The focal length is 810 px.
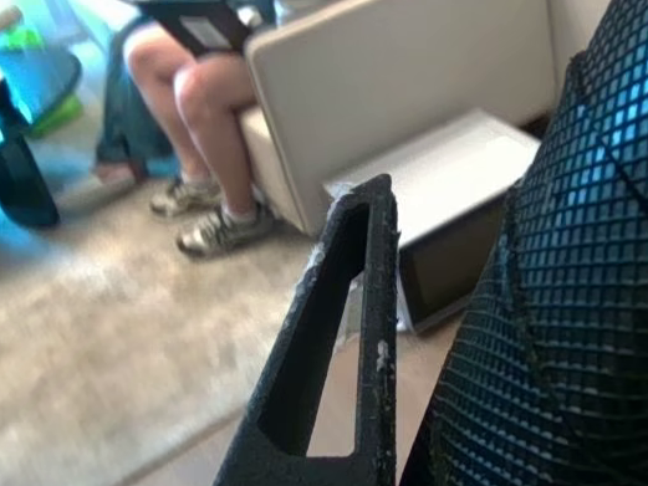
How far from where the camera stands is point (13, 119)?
253.2 cm

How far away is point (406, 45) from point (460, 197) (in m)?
0.40

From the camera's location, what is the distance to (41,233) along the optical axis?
9.209 feet

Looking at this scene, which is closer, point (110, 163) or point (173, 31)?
point (173, 31)

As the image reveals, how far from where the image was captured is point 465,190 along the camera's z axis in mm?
1843

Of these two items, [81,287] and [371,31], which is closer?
[371,31]

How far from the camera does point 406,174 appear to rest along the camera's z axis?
192.7cm

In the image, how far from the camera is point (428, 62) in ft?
6.51

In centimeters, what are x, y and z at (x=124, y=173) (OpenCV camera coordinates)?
(-69.2, -24.8, 290.0)

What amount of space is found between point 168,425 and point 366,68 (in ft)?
3.16

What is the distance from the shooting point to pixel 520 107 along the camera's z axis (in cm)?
223.8

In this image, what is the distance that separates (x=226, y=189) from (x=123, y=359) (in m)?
0.53

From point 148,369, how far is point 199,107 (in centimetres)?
68.1

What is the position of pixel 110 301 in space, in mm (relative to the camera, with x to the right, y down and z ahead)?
(-609, 168, 2379)

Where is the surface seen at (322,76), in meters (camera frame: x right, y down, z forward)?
(0.002, -0.386, 1.852)

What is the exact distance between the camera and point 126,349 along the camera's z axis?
218.6 cm

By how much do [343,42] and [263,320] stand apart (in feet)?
2.47

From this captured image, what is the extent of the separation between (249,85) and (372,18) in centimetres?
35.1

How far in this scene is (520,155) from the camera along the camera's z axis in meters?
1.88

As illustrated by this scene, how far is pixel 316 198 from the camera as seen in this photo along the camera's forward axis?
202.3 centimetres
